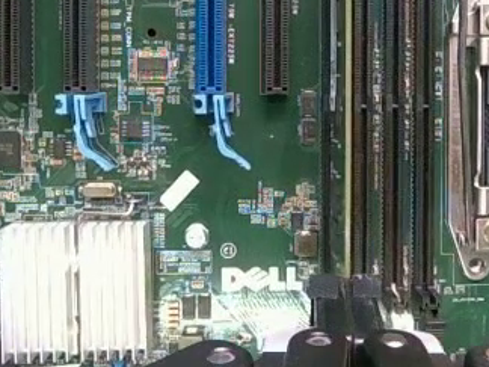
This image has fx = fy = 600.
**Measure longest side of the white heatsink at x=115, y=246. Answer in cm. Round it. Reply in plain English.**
A ruler laid along the white heatsink at x=115, y=246 would read about 4 cm.

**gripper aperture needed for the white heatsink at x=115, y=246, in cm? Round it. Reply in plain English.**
The span of the white heatsink at x=115, y=246 from edge to edge is 2 cm.

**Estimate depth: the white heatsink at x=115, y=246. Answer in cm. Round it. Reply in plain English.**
The white heatsink at x=115, y=246 appears at a camera distance of 18 cm.

